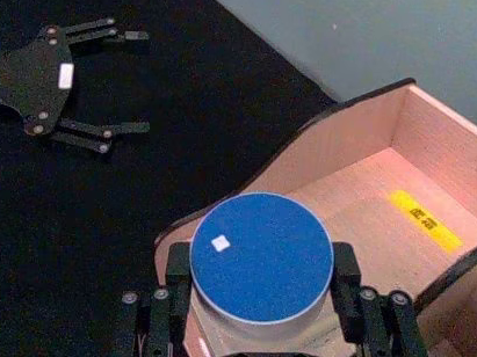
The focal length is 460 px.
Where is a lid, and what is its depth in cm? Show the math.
Location: (261, 249)
Edges: (190, 259), (332, 259)
Span in pixels = 332 − 190 = 142 px
Real span ≈ 4.6 cm
Distance from the camera = focal length × real span / span in pixels = 460 × 4.6 / 142 = 14.9 cm
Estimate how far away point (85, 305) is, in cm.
32.2
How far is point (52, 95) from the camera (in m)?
0.297
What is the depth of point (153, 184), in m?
0.411
